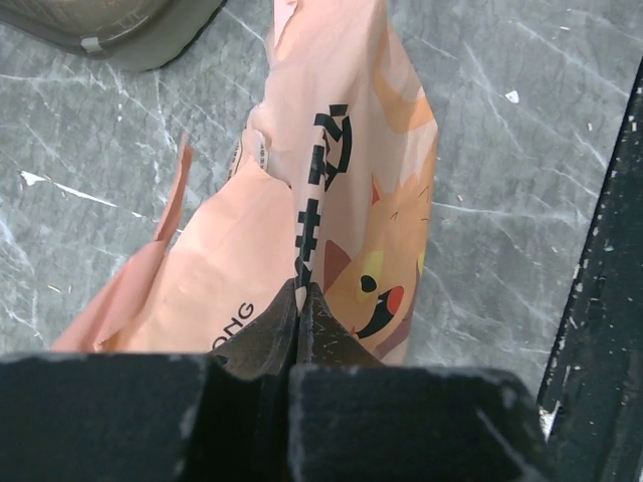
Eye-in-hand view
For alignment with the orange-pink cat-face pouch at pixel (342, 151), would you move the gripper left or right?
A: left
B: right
B
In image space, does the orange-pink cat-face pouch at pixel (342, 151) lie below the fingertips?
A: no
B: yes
A
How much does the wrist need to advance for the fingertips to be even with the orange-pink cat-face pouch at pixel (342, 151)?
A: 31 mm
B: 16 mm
A
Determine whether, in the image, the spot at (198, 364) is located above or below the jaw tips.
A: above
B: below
B
